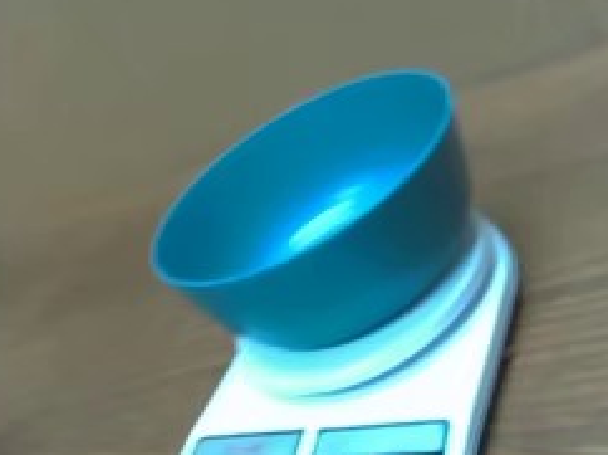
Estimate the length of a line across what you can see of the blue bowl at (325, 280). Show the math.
Real span ≈ 13.4 cm
Opposite edges: (194, 301), (457, 143)
Span in pixels = √((457 − 194)² + (301 − 143)²) = 307 px
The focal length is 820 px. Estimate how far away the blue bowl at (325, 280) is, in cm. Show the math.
Distance = focal length × real span / span in pixels = 820 × 13.4 / 307 = 35.8 cm
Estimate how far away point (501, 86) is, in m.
0.621
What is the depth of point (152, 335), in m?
0.572
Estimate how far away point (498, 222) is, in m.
0.470
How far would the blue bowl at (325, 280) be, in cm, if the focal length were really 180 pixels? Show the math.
Distance = focal length × real span / span in pixels = 180 × 13.4 / 307 = 7.9 cm
